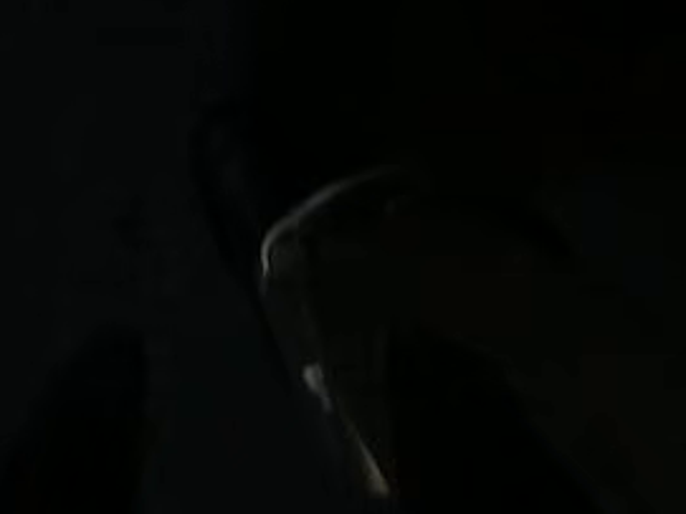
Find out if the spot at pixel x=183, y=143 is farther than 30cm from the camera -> Yep
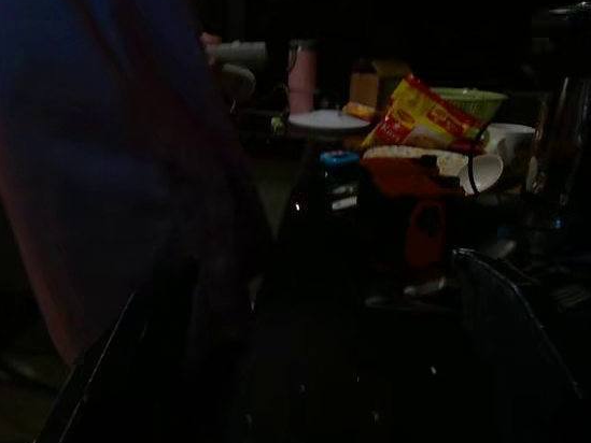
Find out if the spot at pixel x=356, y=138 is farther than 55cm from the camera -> Yep
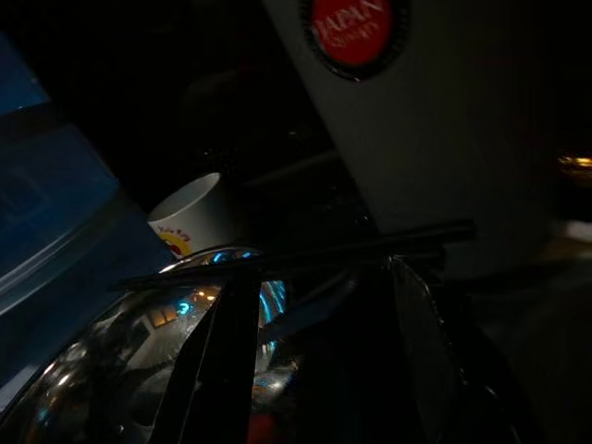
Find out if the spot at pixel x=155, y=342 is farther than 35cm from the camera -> Nope
